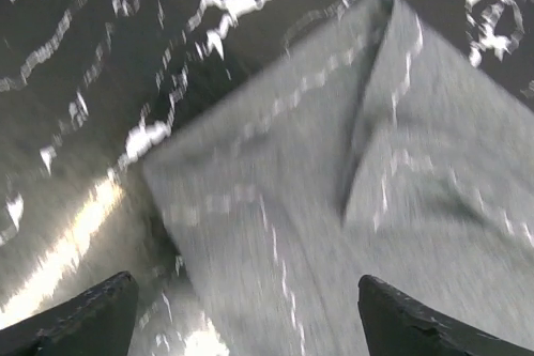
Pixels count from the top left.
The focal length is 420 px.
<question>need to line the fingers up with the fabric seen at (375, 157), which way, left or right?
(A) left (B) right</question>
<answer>B</answer>
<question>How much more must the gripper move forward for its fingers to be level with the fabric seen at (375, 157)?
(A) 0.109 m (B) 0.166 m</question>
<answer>A</answer>
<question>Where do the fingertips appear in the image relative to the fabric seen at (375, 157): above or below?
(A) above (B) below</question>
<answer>B</answer>
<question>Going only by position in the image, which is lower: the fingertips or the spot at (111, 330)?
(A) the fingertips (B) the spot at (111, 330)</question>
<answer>B</answer>
